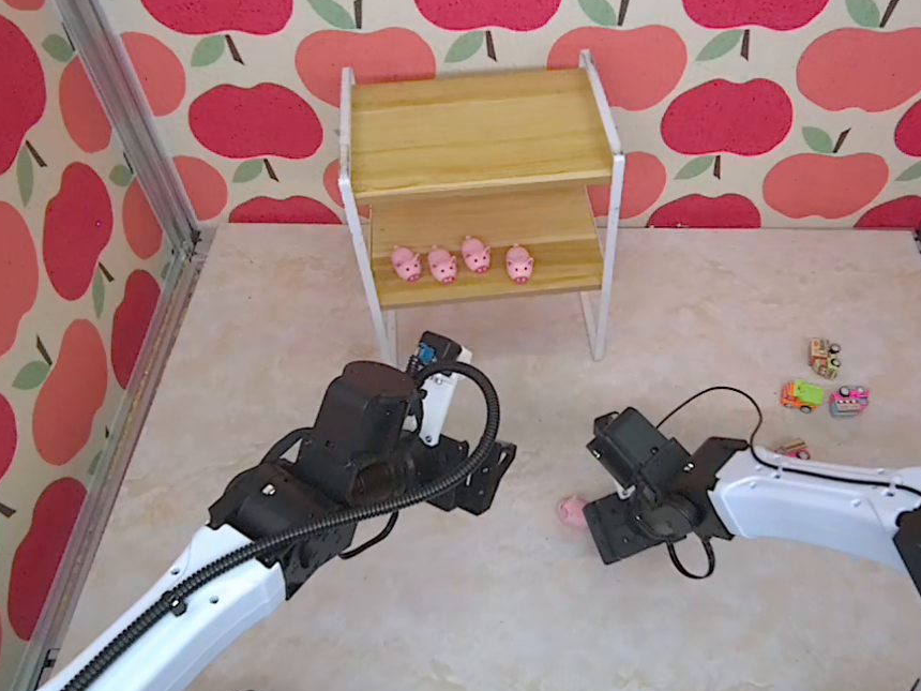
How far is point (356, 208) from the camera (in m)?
0.809
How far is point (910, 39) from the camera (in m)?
1.025
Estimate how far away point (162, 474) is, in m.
0.970
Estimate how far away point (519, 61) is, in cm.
105.7
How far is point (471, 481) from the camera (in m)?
0.692
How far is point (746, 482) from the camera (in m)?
0.627
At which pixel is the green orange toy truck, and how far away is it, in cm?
(803, 397), 101.4 cm
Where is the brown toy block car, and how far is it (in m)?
(825, 357), 1.056 m
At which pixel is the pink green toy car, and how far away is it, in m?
(846, 404), 1.008 m
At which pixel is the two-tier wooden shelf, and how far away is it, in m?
(494, 184), 0.817 m
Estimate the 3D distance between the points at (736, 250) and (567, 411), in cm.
40.4
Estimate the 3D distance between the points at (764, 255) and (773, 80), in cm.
27.7
